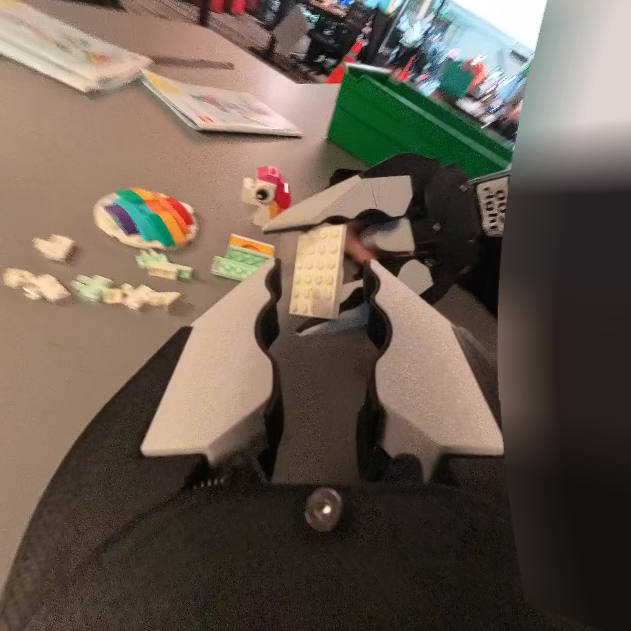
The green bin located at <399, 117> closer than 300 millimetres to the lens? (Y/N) N
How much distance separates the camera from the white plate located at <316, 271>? 168 millimetres
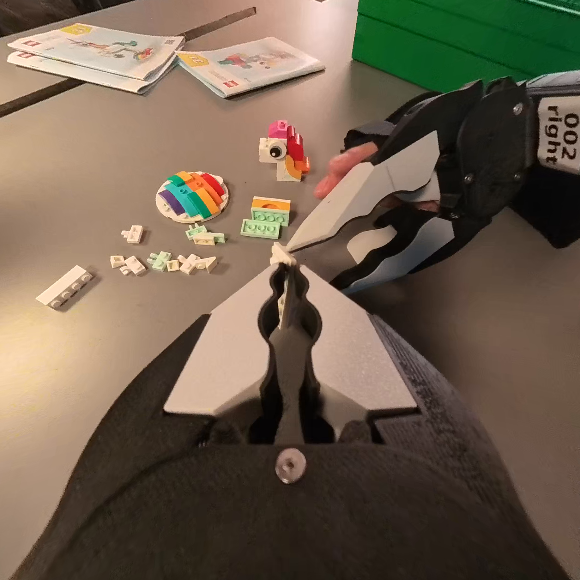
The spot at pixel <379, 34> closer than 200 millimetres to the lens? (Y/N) N
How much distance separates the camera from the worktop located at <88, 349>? 167 millimetres
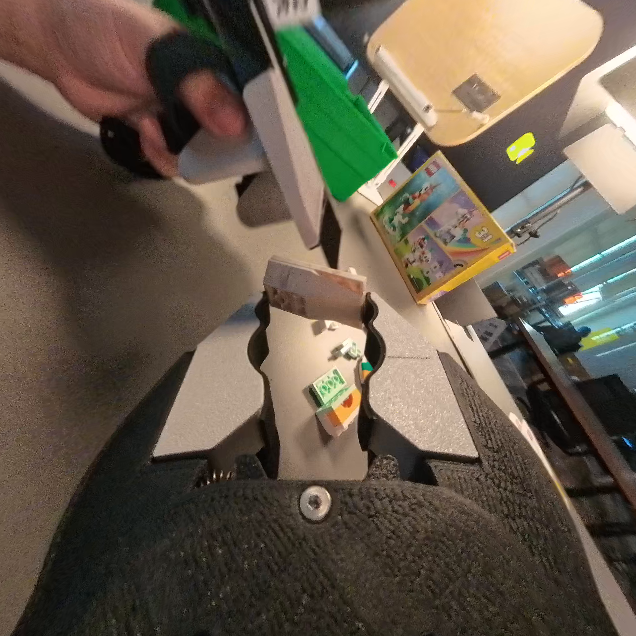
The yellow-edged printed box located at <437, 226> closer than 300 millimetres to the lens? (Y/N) N
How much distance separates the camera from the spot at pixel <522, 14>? 412 millimetres
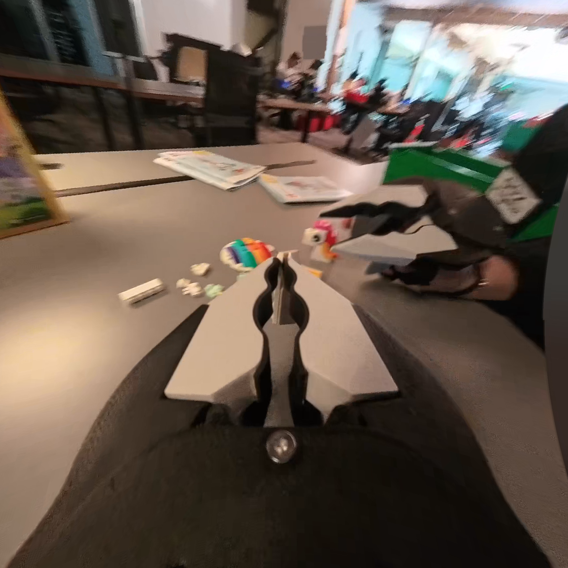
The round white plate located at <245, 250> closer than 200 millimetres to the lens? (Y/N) N
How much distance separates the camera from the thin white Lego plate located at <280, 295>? 145 millimetres
